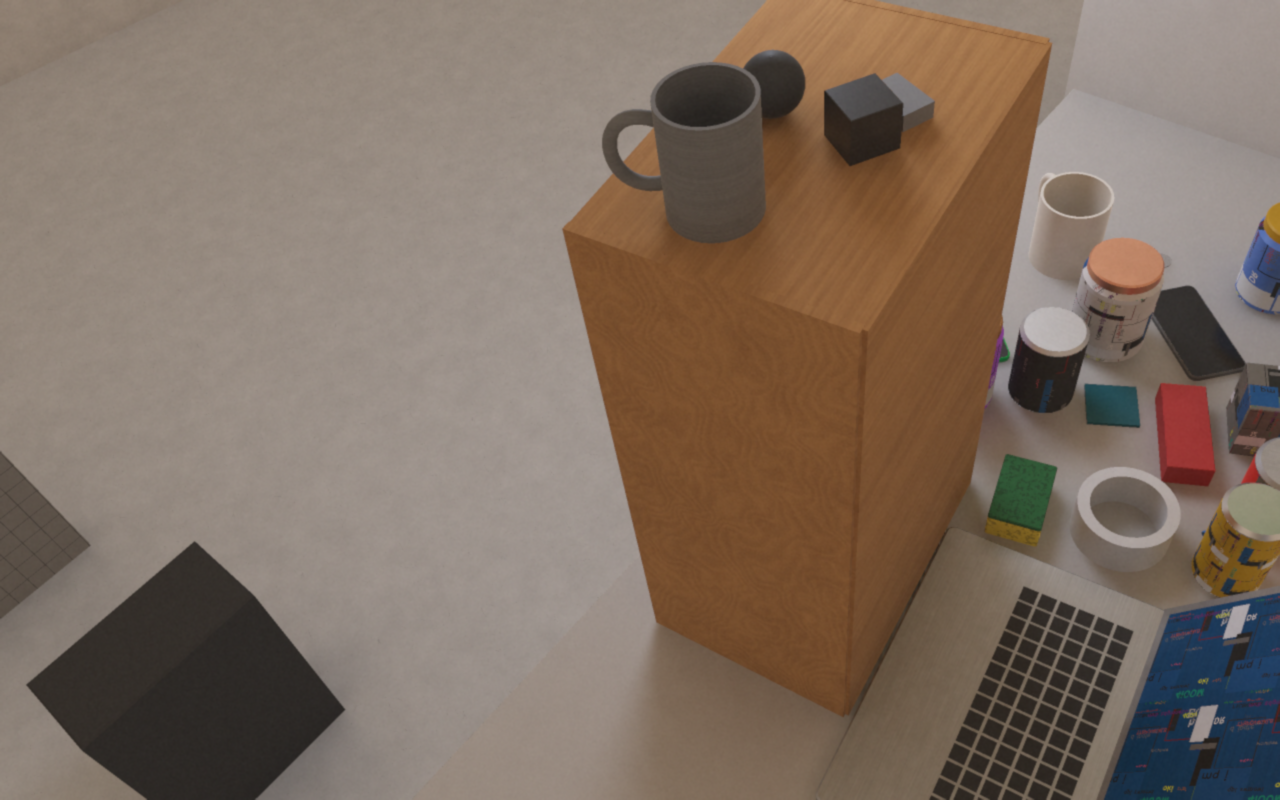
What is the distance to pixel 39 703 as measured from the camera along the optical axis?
224.2cm

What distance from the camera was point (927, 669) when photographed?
3.679 ft

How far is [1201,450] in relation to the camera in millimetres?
1218

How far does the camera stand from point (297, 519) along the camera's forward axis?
2447 mm

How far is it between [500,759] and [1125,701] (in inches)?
24.13

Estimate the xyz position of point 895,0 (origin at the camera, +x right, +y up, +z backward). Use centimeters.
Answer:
(77.0, 120.4, -338.3)

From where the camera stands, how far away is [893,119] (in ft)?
2.46

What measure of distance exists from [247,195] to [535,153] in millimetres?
829

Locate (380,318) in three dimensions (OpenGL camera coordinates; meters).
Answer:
(-0.648, 0.204, -2.805)

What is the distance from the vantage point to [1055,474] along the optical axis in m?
1.22

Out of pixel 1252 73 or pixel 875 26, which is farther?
pixel 1252 73

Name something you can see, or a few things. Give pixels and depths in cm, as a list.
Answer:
- jar (1119, 297): 125.9 cm

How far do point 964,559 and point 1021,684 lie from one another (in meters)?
0.15

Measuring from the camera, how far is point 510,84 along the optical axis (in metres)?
3.36

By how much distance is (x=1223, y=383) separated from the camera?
130.6 cm

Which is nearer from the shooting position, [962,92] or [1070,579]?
[962,92]

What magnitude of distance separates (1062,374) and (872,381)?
0.62 m

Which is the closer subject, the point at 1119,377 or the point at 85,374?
the point at 1119,377
